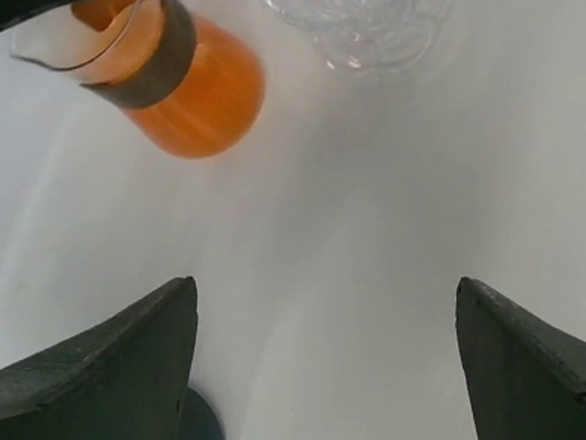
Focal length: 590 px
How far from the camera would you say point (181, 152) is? 0.369 m, roughly.
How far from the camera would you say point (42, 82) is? 0.464 m, roughly.
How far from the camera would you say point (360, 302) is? 0.343 m, roughly.
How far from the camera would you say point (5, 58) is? 0.483 m, roughly.
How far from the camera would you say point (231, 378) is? 0.364 m, roughly.
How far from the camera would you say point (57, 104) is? 0.454 m, roughly.
